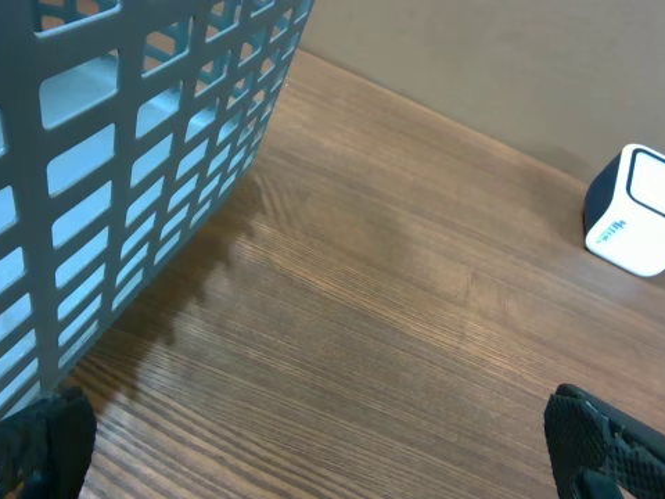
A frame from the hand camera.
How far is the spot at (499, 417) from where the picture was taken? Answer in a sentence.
The spot at (499, 417) lies at roughly 31.7 centimeters from the camera.
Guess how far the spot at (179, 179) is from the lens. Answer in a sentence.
From where the picture was taken, the spot at (179, 179) is about 20.8 centimeters away.
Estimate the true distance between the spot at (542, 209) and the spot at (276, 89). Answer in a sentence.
The direct distance between the spot at (542, 209) and the spot at (276, 89) works out to 37.2 centimeters.
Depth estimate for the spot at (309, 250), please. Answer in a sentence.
In camera coordinates, the spot at (309, 250) has a depth of 36.8 centimeters.
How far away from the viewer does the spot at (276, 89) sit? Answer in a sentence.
The camera is separated from the spot at (276, 89) by 29.8 centimeters.
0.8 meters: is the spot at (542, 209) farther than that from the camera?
no
